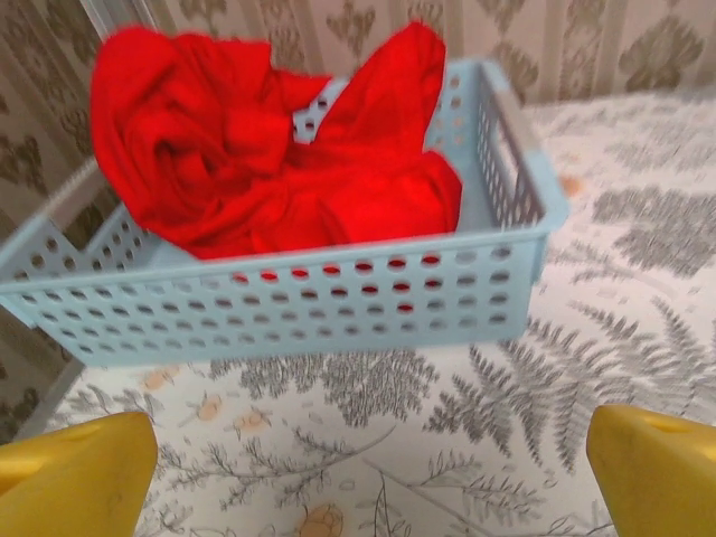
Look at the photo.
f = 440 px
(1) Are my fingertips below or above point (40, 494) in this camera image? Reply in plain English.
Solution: The fingertips appear above point (40, 494) in the camera image.
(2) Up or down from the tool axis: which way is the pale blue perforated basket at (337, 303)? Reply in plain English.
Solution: To aim directly at the pale blue perforated basket at (337, 303), the end effector must shift, in its own frame, down.
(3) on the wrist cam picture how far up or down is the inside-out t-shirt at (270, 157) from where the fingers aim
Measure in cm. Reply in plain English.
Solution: In the end effector frame, the vertical misalignment between the approach axis and the inside-out t-shirt at (270, 157) is 1.0 centimetres up.
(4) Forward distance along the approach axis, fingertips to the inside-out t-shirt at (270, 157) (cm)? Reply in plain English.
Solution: Only counting the approach direction, the inside-out t-shirt at (270, 157) is forward of the fingertip plane by 23.4 centimetres.
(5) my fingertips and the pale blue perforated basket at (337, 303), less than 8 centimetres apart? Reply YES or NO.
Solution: NO.
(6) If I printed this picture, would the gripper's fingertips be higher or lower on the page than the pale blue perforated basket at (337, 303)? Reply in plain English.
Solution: The gripper's fingertips are lower in the picture.
